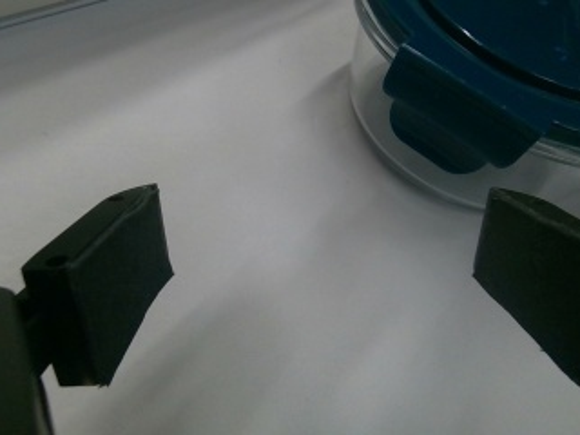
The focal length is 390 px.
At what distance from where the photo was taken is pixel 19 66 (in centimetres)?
17.8

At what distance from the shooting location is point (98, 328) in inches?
2.85

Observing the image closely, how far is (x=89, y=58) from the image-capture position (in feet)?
0.622

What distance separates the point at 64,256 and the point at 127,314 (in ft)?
0.068

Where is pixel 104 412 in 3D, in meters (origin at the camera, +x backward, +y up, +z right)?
(-0.113, -0.056, -0.053)

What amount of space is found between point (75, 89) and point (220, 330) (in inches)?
5.06

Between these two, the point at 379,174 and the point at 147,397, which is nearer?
the point at 147,397

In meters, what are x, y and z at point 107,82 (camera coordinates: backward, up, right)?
(-0.183, 0.063, -0.085)

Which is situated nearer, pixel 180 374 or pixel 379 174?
pixel 180 374

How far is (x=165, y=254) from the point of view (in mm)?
102

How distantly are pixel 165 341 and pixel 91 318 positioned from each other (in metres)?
0.060

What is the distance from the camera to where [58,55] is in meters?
0.186

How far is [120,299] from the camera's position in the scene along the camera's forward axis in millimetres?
81

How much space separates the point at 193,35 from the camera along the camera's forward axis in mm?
215

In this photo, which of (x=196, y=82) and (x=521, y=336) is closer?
(x=521, y=336)

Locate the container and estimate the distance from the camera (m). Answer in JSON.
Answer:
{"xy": [537, 82], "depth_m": 0.124}

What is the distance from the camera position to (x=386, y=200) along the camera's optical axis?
177 mm

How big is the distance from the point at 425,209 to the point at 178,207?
4.24 inches
